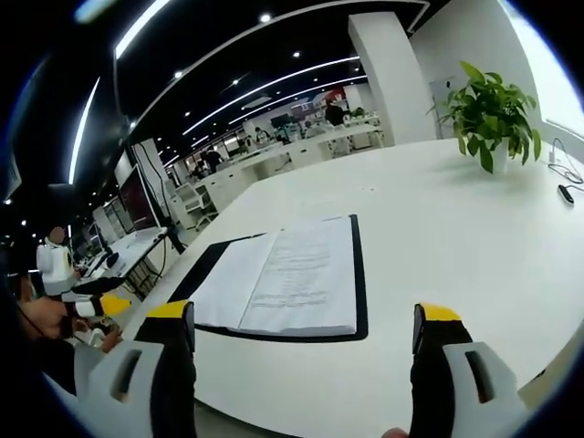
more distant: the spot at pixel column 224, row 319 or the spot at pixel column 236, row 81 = the spot at pixel column 236, row 81
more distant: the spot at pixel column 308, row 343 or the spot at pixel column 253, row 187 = the spot at pixel column 253, row 187
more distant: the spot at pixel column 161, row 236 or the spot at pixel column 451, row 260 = the spot at pixel column 161, row 236
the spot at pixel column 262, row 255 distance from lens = 43.8 cm
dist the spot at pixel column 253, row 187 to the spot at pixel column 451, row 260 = 109.8 cm
